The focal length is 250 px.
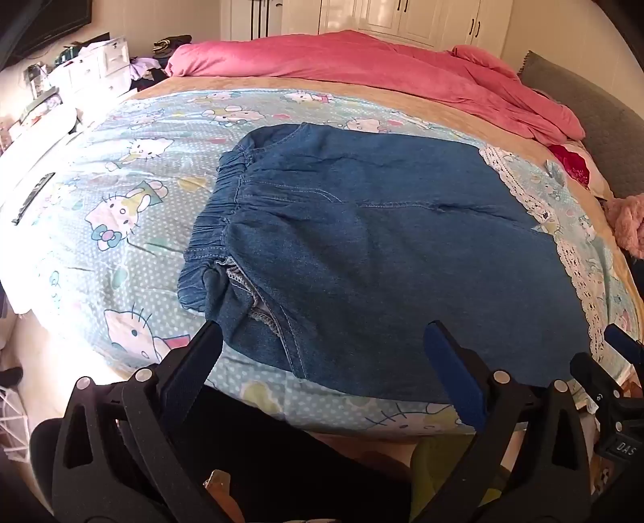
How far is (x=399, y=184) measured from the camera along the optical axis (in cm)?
27.0

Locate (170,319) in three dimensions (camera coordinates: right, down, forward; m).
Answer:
(-0.118, 0.049, 0.163)

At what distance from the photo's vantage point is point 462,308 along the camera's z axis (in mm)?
175

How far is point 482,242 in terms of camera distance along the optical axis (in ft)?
0.720

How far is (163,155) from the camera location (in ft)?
0.975

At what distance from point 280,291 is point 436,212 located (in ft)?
0.604

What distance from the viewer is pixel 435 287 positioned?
18.5cm

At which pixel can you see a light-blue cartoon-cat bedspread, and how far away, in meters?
(121, 193), 0.234 meters

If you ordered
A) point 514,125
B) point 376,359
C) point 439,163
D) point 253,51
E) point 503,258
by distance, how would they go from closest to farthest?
point 376,359
point 503,258
point 439,163
point 253,51
point 514,125

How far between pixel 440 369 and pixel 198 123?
483 millimetres

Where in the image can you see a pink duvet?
(382, 68)

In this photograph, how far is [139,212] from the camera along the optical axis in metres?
0.218

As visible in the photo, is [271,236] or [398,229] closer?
[271,236]

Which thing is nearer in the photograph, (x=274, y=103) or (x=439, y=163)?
(x=439, y=163)

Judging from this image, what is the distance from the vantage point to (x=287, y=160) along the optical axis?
0.258 m

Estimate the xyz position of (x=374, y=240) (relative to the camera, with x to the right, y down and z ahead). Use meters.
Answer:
(0.044, -0.014, 0.207)

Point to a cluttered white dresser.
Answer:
(93, 68)

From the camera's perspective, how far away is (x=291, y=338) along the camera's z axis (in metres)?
0.142

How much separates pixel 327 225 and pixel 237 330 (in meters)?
0.113

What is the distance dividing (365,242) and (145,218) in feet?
0.742
